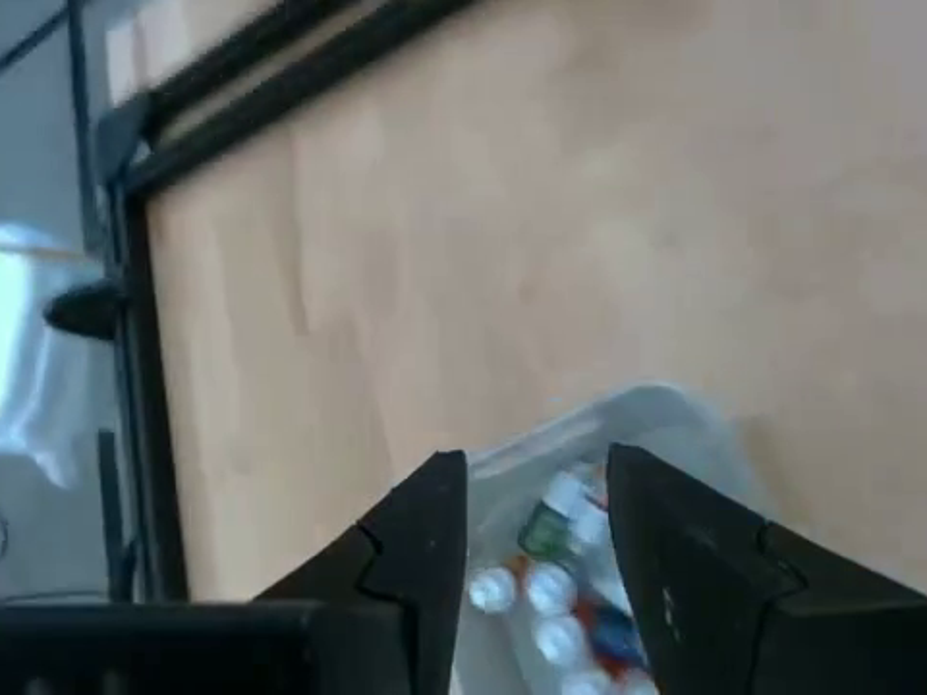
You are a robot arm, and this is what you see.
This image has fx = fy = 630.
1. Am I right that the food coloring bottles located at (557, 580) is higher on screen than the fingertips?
No.
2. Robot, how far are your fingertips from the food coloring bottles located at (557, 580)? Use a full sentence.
The gap from the gripper tips to the food coloring bottles located at (557, 580) is around 6.4 in.
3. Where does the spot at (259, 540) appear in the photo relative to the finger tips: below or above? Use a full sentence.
The spot at (259, 540) appears below the finger tips in the photo.
